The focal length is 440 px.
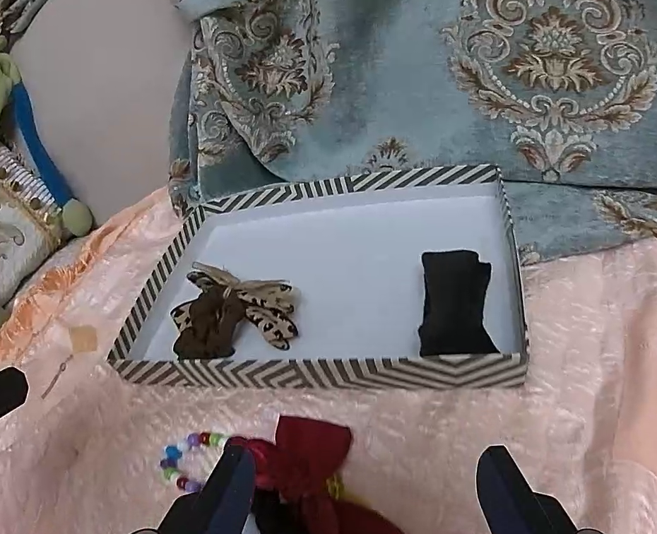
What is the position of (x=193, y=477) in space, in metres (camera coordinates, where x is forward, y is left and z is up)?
(0.255, 0.093, -0.135)

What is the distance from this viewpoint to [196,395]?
0.32 m

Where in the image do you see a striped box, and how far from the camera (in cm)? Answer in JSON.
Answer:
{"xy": [314, 373], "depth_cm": 27.9}

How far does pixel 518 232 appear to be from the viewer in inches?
14.29

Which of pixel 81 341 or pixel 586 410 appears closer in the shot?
pixel 586 410

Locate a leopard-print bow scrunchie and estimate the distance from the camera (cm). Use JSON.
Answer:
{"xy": [236, 316], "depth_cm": 34.8}

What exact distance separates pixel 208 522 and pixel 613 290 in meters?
0.33

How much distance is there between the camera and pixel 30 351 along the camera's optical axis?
0.44 meters

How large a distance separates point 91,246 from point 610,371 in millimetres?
686

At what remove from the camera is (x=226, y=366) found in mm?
296

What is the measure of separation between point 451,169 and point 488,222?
0.213ft

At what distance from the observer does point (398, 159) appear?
0.45 metres

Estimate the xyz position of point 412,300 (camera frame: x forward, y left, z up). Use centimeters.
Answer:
(33.2, -6.5, -2.5)

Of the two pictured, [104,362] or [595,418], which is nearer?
[595,418]

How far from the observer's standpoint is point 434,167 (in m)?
0.42

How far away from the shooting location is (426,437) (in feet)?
0.79

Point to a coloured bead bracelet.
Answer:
(186, 465)

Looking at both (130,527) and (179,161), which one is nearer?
(130,527)

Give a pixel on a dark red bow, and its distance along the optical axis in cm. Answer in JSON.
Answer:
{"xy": [314, 449], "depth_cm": 23.6}

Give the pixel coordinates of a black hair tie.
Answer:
(455, 306)

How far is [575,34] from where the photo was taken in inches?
12.84

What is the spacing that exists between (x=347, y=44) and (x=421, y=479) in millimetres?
408
